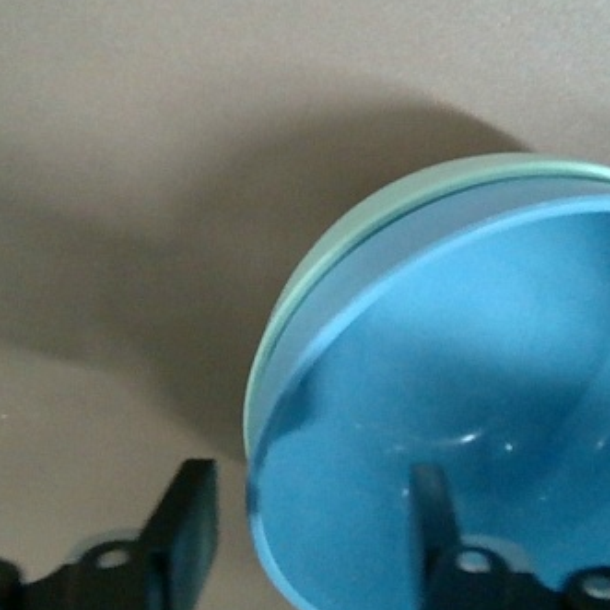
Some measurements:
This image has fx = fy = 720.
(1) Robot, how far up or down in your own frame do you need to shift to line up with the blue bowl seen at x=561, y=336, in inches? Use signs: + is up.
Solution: +1.3
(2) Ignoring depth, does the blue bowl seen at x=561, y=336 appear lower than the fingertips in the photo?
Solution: no
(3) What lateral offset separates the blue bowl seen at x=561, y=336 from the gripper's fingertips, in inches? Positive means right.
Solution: +2.9
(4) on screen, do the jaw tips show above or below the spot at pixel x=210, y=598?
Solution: above
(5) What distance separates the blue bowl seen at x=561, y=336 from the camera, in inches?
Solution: 8.6
